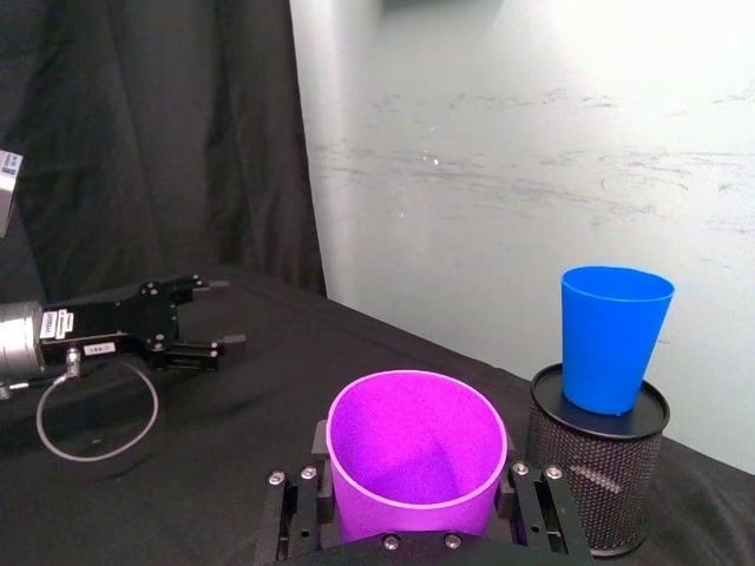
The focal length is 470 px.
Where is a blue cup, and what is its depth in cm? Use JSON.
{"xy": [615, 307], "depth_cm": 25.7}
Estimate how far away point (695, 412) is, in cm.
65.6
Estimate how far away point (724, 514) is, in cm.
32.3
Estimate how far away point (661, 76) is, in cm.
57.4
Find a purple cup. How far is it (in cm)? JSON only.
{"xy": [415, 439], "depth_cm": 16.6}
